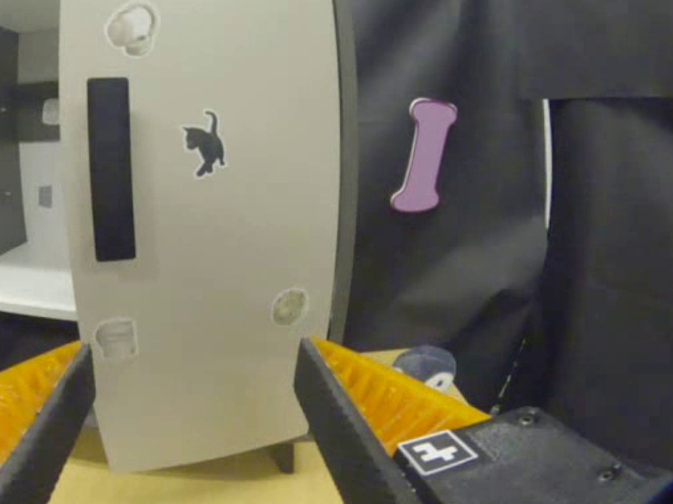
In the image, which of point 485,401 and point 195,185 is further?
point 485,401

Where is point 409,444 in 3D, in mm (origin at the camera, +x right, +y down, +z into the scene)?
(22, 53, 93)

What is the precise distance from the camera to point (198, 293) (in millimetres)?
358

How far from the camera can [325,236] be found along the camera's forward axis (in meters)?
0.415

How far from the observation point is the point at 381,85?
2.945 ft

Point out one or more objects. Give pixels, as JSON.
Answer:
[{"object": "black handle", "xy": [110, 169]}]

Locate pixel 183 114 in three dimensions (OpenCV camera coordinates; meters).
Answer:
(-0.117, -0.123, 0.302)

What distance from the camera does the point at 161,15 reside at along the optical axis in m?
0.263

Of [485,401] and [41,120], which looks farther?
[485,401]

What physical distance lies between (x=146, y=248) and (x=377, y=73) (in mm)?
771

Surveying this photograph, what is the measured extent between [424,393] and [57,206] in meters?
0.677

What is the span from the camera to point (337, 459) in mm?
112

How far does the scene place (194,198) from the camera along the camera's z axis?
1.082 feet

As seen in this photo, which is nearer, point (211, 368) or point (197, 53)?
point (197, 53)

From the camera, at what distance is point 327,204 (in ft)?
1.327

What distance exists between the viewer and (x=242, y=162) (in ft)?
1.132

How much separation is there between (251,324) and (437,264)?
74.9cm

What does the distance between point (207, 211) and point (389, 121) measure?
69.2cm
